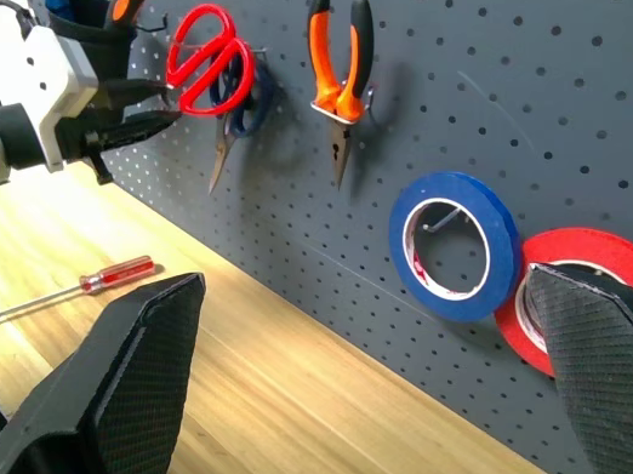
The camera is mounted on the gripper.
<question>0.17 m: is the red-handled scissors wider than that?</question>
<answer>no</answer>
